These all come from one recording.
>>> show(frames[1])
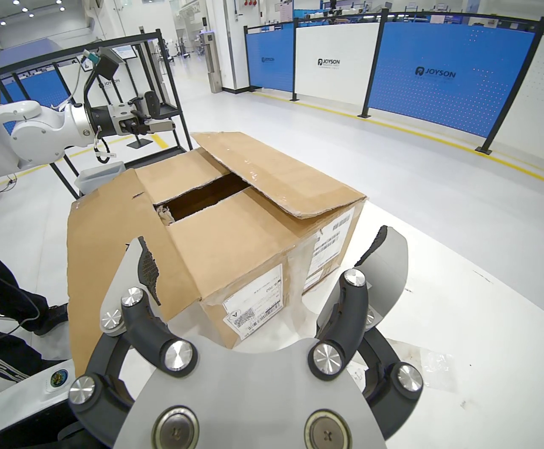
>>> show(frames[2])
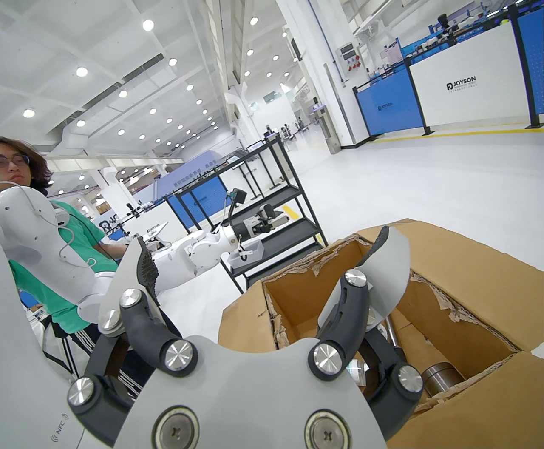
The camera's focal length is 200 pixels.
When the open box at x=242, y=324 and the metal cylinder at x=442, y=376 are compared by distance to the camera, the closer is the metal cylinder.
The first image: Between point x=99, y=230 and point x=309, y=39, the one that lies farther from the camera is point x=309, y=39.
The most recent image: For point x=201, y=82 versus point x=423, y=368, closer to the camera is point x=423, y=368.
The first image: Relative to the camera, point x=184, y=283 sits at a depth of 19.0 cm.
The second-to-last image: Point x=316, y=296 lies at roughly 33.0 cm from the camera.
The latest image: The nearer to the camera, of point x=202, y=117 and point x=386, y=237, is point x=386, y=237.
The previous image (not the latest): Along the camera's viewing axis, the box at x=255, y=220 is 24.7 cm out.
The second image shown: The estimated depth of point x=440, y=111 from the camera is 270.2 cm.
